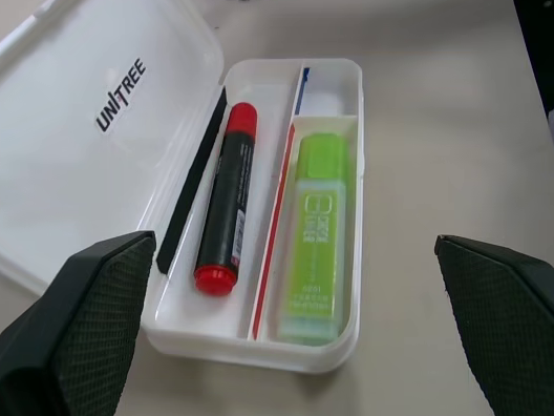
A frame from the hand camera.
* **greater camera distance (the spot at column 545, row 216, the spot at column 79, row 136):** The spot at column 545, row 216.
* **sensor-to-spot at column 516, row 272 distance:** 2.9 inches.
* **the spot at column 135, row 253 z-depth:** 3.5 inches.
* **lens-to-spot at column 296, row 395 distance:** 6.2 inches.
* **the spot at column 273, row 344 camera distance:** 5.9 inches.
* **the spot at column 3, row 123 range from camera:** 5.5 inches.
* **line length the spot at column 135, row 253 to the spot at column 516, row 272:** 2.9 inches.
